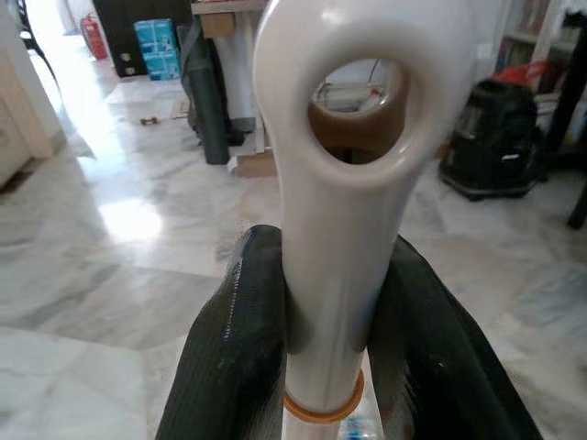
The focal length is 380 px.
(1) Give me the depth of the spot at column 501, row 302.
Solution: 1034 mm
(2) Give me the depth of the spot at column 289, row 412.
Solution: 98 mm
(3) Give me the depth of the spot at column 68, row 329.
Solution: 1037 mm
(4) Give me the depth of the spot at column 244, row 219.
Solution: 1427 mm
